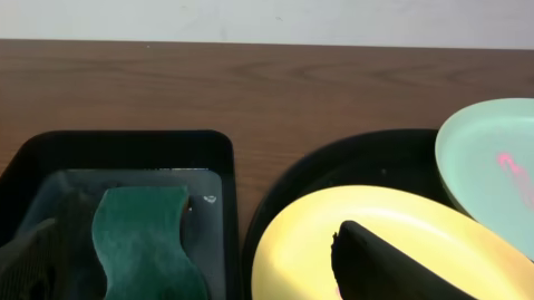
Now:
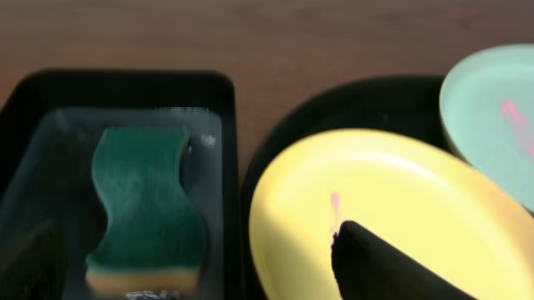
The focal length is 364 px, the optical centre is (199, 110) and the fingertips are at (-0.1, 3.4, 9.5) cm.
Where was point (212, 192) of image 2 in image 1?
[213, 252]
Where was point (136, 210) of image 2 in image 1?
[136, 272]
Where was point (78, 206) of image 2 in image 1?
[79, 268]
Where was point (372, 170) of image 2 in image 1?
[375, 226]
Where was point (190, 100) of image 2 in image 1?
[188, 159]
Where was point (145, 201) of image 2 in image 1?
[145, 263]
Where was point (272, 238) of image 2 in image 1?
[276, 297]
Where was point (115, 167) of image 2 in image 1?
[115, 228]
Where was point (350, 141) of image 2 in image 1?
[350, 197]
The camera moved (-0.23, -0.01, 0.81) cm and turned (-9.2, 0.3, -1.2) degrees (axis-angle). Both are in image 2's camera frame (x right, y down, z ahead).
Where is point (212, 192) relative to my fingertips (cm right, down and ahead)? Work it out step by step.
In image 1: (213, 252)
Lens distortion: small
With the camera's turn undone = (213, 252) rotated by (9.2, -0.3, 1.2) degrees = (208, 188)
Disparity in x = 208 - 212 = -4 px, too small to triangulate
Depth ≈ 27.3 cm
Right of the camera = (x - centre x) · depth / focal length = (212 - 199) · 27.3 / 364 = 1.0 cm
Down from the camera = (y - centre y) · depth / focal length = (192 - 110) · 27.3 / 364 = 6.1 cm
From the fingertips = (right, down, depth) - fingertips = (1.0, 6.1, 27.3) - (-0.1, 3.4, 9.5) = (1.1, 2.7, 17.8) cm
Is that point where the fingertips would close? no
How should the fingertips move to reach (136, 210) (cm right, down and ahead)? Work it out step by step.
In image 1: (136, 272)
Lens distortion: small
With the camera's turn undone = (136, 272) rotated by (9.2, -0.3, 1.2) degrees = (135, 205)
Disparity in y = 205 - 210 = -5 px, too small to triangulate
Depth ≈ 23.1 cm
Right of the camera = (x - centre x) · depth / focal length = (136 - 199) · 23.1 / 364 = -4.0 cm
Down from the camera = (y - centre y) · depth / focal length = (210 - 110) · 23.1 / 364 = 6.3 cm
From the fingertips = (right, down, depth) - fingertips = (-4.0, 6.3, 23.1) - (-0.1, 3.4, 9.5) = (-3.9, 2.9, 13.6) cm
Is that point where the fingertips would close? no
